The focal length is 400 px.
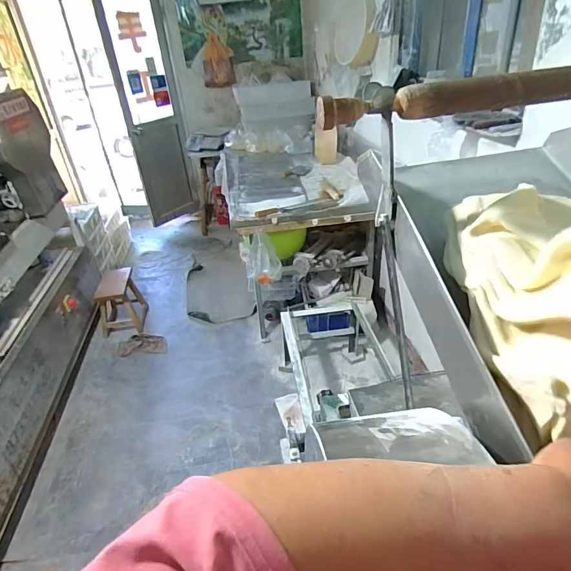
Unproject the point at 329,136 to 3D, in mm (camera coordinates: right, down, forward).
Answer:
(243, -830, 2257)

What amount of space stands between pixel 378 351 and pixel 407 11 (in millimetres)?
1366

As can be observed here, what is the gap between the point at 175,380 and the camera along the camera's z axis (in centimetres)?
193.1

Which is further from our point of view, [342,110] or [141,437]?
[141,437]

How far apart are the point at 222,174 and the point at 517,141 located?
198.3 cm

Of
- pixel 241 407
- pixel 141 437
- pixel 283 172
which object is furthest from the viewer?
pixel 283 172

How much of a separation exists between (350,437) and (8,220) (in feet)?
7.120

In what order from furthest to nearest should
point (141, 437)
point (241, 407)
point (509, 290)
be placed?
point (241, 407)
point (141, 437)
point (509, 290)

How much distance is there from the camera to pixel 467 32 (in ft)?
4.321

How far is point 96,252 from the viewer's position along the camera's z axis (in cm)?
239.4

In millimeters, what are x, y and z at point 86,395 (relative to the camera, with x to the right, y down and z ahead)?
(-928, 513, 1887)

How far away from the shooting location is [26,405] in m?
1.541

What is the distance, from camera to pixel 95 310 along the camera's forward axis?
2.251 metres

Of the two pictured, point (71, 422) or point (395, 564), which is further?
point (71, 422)

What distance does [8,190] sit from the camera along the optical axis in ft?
6.070

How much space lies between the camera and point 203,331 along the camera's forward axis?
7.016 ft

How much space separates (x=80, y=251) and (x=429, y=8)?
2.023 m

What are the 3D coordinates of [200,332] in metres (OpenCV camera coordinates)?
(-0.448, 0.247, 2.137)

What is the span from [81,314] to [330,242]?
4.440ft

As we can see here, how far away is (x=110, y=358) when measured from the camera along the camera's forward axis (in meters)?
2.221

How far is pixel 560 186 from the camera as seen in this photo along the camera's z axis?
56.5cm

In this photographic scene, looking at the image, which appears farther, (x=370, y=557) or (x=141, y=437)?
(x=141, y=437)

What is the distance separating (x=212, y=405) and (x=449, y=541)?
5.700 ft
